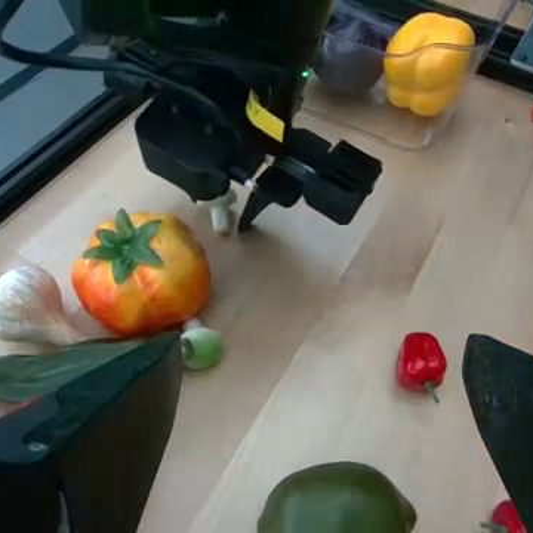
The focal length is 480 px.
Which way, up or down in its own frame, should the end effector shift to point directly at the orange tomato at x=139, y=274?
down
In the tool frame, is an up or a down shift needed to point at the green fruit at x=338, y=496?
down
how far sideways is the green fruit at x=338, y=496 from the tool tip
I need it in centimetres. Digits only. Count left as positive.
-1.5
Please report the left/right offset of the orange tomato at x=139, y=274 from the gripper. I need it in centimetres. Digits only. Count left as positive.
9.2
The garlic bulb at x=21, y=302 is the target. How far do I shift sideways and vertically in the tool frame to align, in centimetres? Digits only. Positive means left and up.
16.5, -5.7
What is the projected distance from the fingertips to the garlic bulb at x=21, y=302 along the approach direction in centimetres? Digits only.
15.9
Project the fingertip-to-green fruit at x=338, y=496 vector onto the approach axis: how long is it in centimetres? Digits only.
7.9
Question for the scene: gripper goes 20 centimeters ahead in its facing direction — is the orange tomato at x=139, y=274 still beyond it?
no
